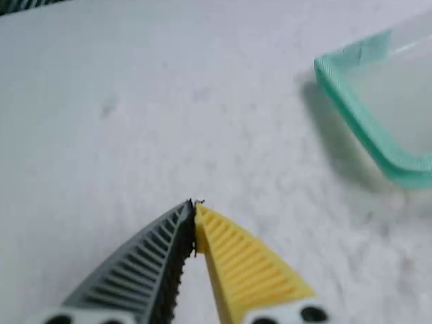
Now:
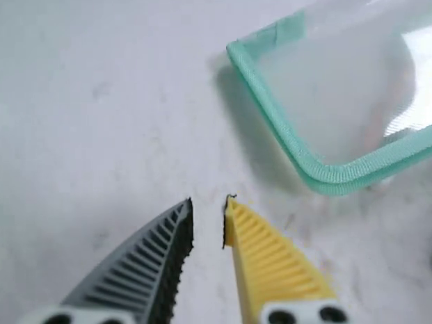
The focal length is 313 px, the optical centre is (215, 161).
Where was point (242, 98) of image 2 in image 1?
[325, 105]
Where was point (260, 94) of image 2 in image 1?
[345, 97]
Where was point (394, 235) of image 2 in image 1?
out of view
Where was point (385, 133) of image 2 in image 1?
out of view
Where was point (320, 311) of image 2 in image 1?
on the gripper
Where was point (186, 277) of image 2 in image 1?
hidden
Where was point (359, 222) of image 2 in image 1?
out of view
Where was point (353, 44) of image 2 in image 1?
out of view
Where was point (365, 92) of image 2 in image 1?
out of view
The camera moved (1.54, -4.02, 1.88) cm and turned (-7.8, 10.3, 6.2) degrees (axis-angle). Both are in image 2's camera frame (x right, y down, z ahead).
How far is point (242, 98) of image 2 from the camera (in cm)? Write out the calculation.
Match in image 1: (325, 105)
Lens distortion: small
With the camera's turn undone = (325, 105) rotated by (7.8, -10.3, -6.2) degrees = (259, 55)
Shift in y = 55 - 98 = -43 px
Pixels from centre = 55 - 161 = -106 px
Depth = (focal length × move down - pixels from centre × move ahead) / shift = (313 × (-4.02) - (-106) × 1.88) / (-43) = (-1258.26 - (-199.28)) / (-43) = -1058.98 / (-43) = 24.6 cm
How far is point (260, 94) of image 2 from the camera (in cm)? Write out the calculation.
Match in image 1: (345, 97)
Lens distortion: small
With the camera's turn undone = (345, 97) rotated by (7.8, -10.3, -6.2) degrees = (277, 45)
Shift in y = 45 - 94 = -49 px
Pixels from centre = 45 - 161 = -116 px
Depth = (focal length × move down - pixels from centre × move ahead) / shift = (313 × (-4.02) - (-116) × 1.88) / (-49) = (-1258.26 - (-218.08)) / (-49) = -1040.18 / (-49) = 21.2 cm
